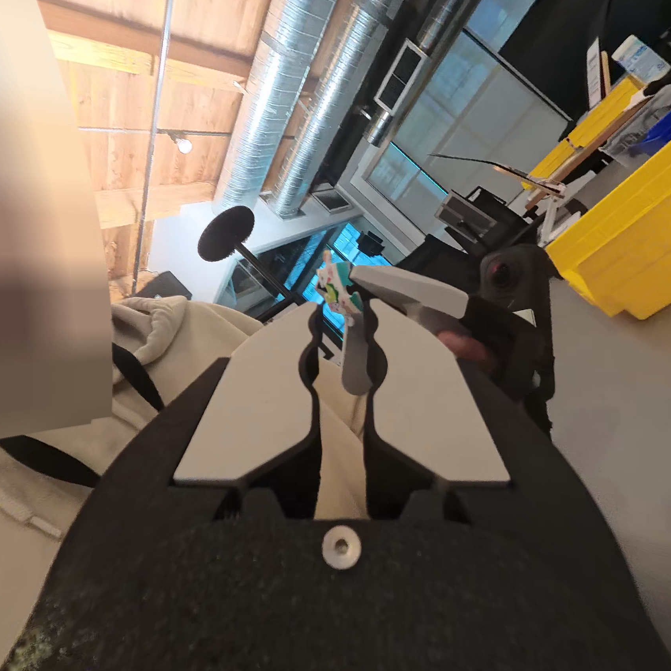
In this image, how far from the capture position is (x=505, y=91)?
3919mm

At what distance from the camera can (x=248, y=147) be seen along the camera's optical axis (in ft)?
9.636

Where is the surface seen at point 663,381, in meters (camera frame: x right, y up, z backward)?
(0.296, -0.042, -0.278)

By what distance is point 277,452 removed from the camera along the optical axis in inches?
2.69

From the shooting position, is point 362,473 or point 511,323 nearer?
point 511,323

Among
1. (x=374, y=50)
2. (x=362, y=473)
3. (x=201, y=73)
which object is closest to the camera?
(x=362, y=473)

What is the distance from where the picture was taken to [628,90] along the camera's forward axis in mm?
1353

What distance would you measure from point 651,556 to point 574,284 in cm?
37.4

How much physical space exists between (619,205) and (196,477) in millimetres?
658

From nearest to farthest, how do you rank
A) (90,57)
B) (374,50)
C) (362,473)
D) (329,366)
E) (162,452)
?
(162,452), (362,473), (329,366), (90,57), (374,50)

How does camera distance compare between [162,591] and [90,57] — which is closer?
[162,591]

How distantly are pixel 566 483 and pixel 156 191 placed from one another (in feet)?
12.824

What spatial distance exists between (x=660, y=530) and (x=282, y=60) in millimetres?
3290

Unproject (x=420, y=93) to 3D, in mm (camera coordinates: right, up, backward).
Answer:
(1167, 3325, -4250)

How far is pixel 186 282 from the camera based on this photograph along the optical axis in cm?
365.9

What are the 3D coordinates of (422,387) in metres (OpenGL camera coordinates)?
(0.023, -0.014, -0.084)

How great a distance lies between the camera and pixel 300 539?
51 mm

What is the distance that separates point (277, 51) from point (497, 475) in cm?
331.4

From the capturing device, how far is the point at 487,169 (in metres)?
4.356

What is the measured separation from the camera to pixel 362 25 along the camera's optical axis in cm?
268.0

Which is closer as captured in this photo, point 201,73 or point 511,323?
point 511,323

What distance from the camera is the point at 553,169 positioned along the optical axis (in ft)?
6.372

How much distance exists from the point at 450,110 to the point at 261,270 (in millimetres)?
4172
